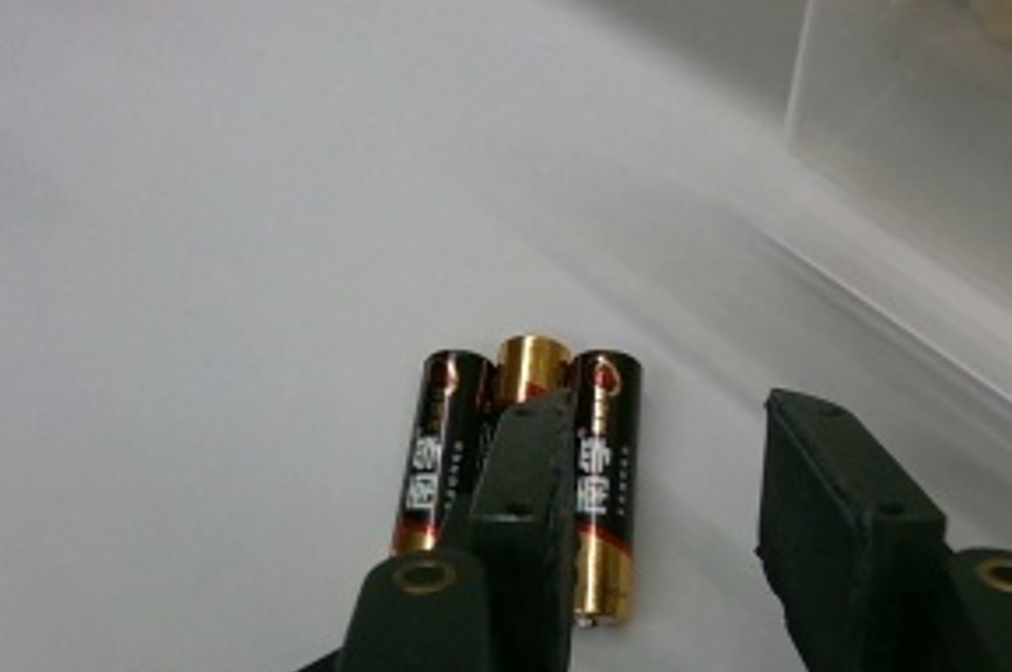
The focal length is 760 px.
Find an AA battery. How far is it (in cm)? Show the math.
Pixel: (604, 372)
Edges: (605, 351), (605, 621)
Apparent size = 621 - 351 = 270 px
True size ≈ 5.0 cm
Distance = focal length * true size / apparent size = 760 * 5.0 / 270 = 14.1 cm
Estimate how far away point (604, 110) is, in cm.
18.2
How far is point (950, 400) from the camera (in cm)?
14.7
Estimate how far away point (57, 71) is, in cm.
20.1
